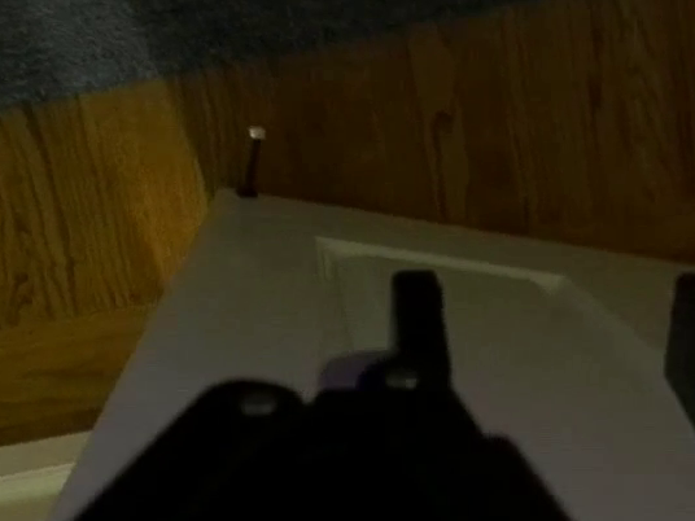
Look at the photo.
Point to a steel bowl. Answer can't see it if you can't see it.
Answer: can't see it
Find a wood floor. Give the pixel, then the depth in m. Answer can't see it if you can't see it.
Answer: (489, 128), 1.123 metres
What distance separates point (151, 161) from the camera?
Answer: Approx. 1.110 metres
